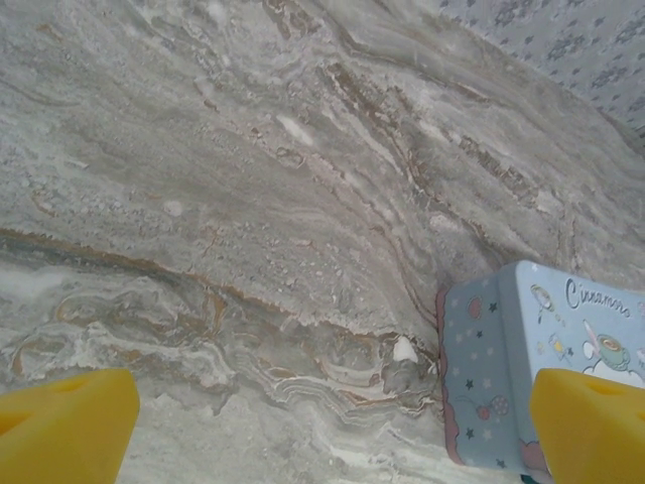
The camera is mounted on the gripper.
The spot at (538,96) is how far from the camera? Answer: Around 54.2 cm.
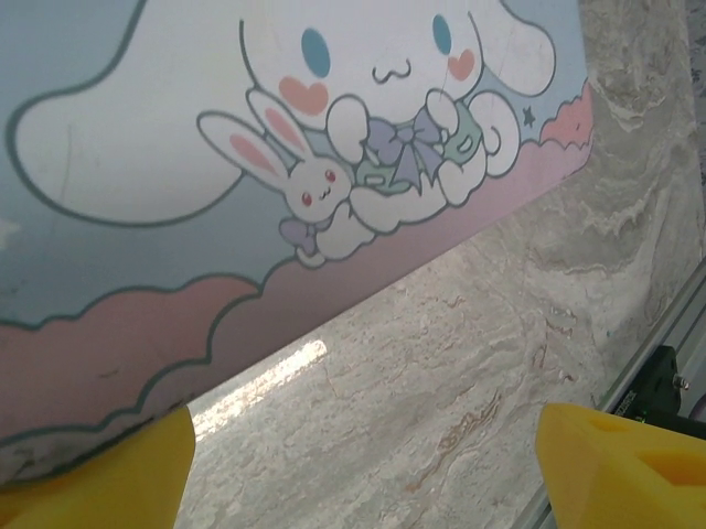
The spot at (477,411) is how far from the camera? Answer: Around 22.9 cm.
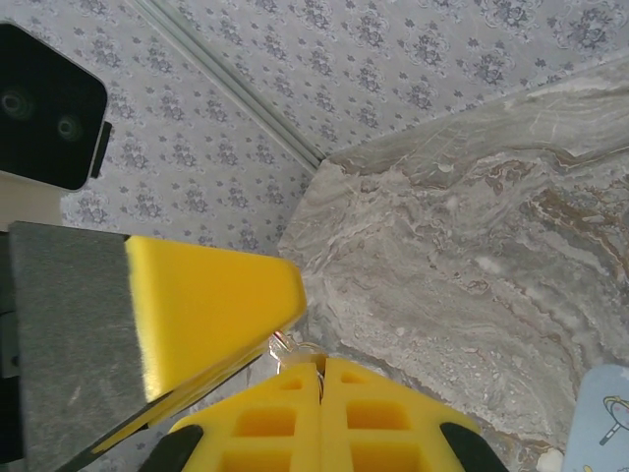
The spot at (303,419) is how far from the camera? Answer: Around 6.6 cm.
